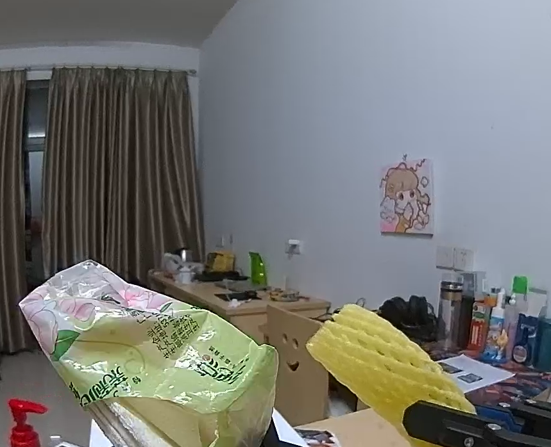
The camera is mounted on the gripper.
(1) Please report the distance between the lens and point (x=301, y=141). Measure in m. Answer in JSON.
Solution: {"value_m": 2.28}
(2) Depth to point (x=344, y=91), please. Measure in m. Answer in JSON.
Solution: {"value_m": 1.93}
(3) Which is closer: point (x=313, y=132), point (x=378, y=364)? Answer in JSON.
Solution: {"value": "point (x=378, y=364)"}
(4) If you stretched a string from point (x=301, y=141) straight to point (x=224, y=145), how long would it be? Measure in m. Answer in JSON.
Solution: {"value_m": 1.20}
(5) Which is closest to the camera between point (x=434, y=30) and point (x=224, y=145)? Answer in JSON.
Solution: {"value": "point (x=434, y=30)"}
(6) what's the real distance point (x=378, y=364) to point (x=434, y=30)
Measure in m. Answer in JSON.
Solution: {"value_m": 1.62}
